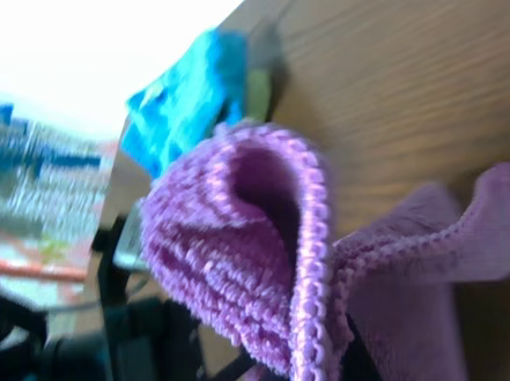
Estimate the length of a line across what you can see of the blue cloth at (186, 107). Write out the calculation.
Physical size ≈ 16.7 cm
Edge pixels: (132, 156), (246, 54)
Size in the image = √((246 - 132)² + (156 - 54)²) = 153 px
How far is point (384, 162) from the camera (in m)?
0.242
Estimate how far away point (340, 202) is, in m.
0.263
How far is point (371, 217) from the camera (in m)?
0.238
